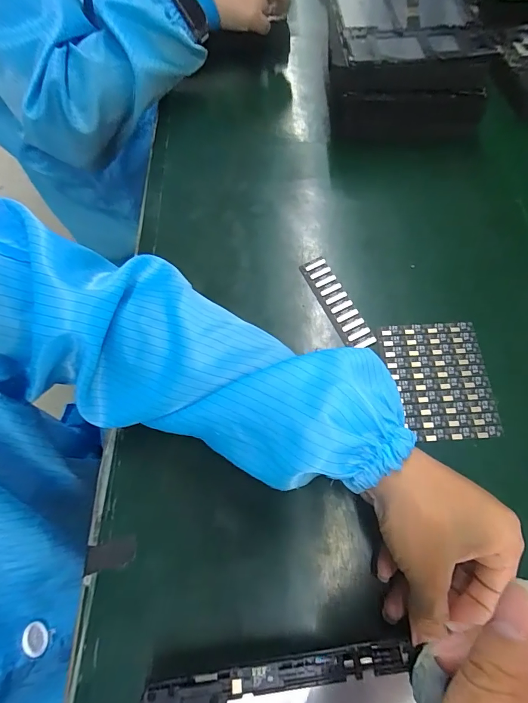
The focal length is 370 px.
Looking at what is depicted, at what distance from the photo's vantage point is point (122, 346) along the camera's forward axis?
249 mm

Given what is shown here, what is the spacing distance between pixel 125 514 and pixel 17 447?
8.3cm

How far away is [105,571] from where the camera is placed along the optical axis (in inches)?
10.20

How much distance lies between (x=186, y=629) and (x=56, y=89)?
475mm

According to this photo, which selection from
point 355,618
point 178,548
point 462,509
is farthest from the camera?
point 178,548

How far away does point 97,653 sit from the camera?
241 mm

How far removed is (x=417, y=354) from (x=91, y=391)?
24.5cm

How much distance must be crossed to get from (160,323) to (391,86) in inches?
12.63

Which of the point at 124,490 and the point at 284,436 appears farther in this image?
the point at 124,490

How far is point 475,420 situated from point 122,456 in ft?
0.879

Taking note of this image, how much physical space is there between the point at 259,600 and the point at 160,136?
45.2 cm

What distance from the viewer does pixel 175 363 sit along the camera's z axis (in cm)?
23.4

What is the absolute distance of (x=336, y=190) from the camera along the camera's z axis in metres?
0.375

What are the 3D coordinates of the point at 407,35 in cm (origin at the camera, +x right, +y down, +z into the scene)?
(14.7, -31.7, 35.9)

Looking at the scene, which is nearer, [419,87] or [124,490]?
[124,490]

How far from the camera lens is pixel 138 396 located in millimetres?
250

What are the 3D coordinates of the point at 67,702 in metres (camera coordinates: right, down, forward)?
(-0.112, 0.205, 0.235)

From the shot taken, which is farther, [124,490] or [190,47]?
[190,47]

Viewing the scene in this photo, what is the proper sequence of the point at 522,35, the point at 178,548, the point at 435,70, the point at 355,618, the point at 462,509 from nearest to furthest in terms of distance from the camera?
the point at 462,509, the point at 355,618, the point at 178,548, the point at 435,70, the point at 522,35

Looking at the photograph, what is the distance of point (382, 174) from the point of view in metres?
0.370

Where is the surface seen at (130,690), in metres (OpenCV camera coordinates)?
(-0.076, 0.201, 0.233)

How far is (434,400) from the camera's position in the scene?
0.281 m

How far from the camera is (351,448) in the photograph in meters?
0.186
